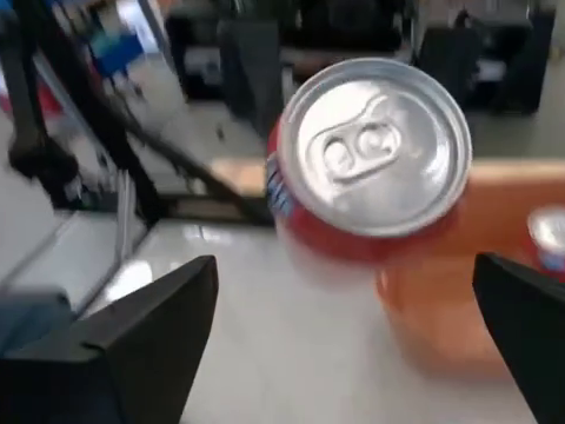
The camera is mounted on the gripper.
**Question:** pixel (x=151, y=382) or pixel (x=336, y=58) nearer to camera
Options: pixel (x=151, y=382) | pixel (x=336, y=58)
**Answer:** pixel (x=151, y=382)

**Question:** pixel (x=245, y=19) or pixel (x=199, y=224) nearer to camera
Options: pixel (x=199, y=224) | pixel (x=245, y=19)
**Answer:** pixel (x=245, y=19)

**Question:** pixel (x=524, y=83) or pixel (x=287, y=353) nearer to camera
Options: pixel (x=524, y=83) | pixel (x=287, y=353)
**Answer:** pixel (x=287, y=353)

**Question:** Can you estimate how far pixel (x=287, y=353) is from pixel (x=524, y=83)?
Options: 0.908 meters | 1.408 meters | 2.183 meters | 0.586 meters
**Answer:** 2.183 meters

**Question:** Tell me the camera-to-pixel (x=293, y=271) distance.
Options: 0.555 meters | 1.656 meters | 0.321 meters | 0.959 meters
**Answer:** 0.555 meters

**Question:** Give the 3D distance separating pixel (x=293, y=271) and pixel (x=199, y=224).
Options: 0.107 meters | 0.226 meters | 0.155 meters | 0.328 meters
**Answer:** 0.226 meters

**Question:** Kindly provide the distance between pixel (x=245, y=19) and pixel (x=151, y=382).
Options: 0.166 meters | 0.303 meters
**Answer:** 0.166 meters

